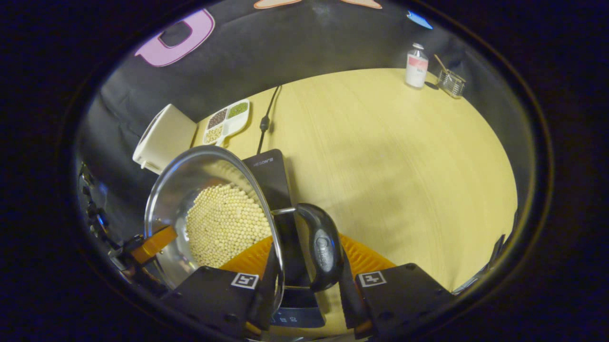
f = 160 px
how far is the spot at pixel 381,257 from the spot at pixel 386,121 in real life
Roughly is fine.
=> 28 centimeters.
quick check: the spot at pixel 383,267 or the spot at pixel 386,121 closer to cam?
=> The spot at pixel 383,267.
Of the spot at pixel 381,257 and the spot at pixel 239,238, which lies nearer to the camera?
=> The spot at pixel 381,257.
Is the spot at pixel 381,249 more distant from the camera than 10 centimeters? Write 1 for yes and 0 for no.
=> 1
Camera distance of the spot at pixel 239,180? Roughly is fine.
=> 19 centimeters.
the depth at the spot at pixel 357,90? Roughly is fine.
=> 32 centimeters.
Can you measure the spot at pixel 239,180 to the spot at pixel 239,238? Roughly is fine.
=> 9 centimeters.
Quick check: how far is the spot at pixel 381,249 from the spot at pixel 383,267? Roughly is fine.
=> 13 centimeters.
